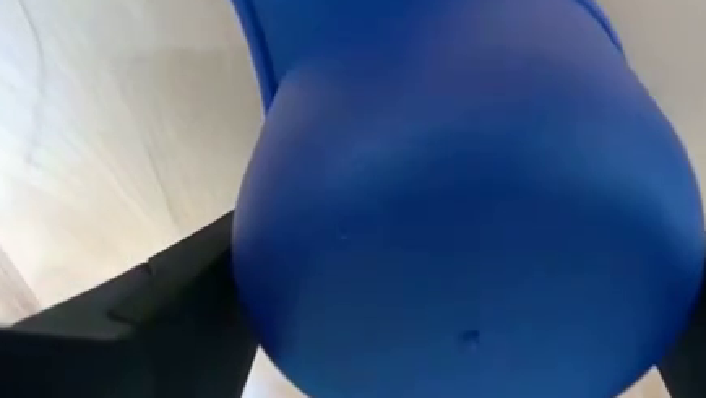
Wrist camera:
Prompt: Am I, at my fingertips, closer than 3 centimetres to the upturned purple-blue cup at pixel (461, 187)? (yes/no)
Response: No.

